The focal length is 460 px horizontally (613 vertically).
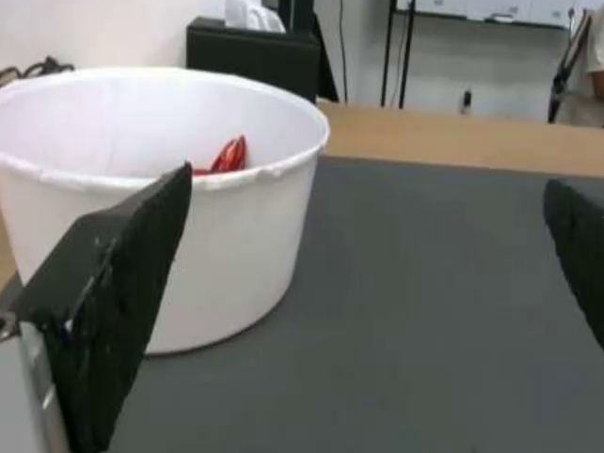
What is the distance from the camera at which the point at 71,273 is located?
89 mm

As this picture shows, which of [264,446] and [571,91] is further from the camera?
[571,91]

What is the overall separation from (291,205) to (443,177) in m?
0.35

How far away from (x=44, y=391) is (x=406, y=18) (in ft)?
10.15

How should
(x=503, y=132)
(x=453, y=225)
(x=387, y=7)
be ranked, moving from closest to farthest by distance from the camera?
1. (x=453, y=225)
2. (x=503, y=132)
3. (x=387, y=7)

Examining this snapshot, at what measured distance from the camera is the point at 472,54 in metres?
3.08

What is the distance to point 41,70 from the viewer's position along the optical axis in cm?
73.8

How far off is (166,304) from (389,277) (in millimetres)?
192

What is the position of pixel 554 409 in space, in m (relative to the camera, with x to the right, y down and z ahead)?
(0.165, 0.090, 0.290)

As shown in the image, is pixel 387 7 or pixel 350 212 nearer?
pixel 350 212

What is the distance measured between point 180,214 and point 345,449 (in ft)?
0.56

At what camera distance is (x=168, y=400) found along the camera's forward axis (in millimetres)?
273

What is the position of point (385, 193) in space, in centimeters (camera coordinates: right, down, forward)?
(9.8, -3.0, 52.7)

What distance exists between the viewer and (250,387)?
28.5 centimetres

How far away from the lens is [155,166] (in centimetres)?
43.3

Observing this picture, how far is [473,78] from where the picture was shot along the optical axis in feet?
10.28

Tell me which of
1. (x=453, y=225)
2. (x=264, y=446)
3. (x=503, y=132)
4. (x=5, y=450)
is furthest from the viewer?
(x=503, y=132)

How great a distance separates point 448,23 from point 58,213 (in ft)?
10.30

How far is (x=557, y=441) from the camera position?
272 mm

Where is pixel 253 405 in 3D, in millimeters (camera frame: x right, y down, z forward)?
(-28, 79, 275)

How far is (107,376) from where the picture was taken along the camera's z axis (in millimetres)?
92

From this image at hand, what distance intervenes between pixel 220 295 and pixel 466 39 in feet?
10.35

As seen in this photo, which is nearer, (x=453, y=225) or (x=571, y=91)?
(x=453, y=225)
